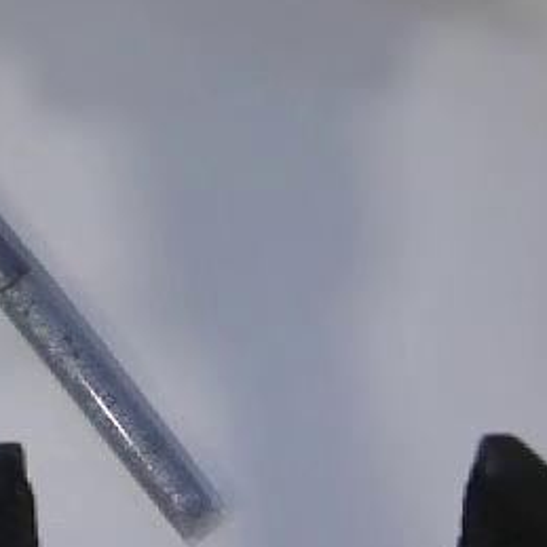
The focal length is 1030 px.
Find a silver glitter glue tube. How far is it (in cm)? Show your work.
Pixel: (72, 362)
Opposite edges: (51, 370), (97, 334)
Span in pixels = sqrt((97 - 51)^2 + (370 - 334)^2) = 58 px
Physical span: about 1.8 cm
Depth = focal length * physical span / span in pixels = 1030 * 1.8 / 58 = 32.0 cm
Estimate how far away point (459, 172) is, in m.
0.326
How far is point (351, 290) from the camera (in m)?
0.325
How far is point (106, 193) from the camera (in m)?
0.311
